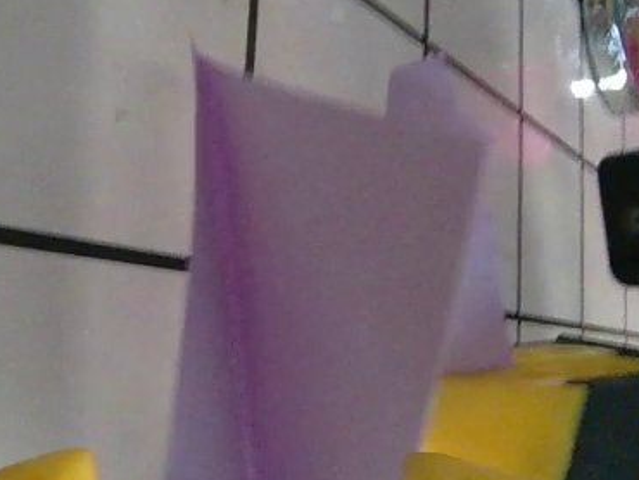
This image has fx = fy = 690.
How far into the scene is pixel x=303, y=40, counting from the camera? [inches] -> About 8.2 in from the camera.
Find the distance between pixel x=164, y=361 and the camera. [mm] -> That's 158 mm.
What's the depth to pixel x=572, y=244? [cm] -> It's 41.2 cm away.
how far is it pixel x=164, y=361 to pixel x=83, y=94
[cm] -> 6.4 cm
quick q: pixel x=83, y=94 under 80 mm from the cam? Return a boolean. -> false
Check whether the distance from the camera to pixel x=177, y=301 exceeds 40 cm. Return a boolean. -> false
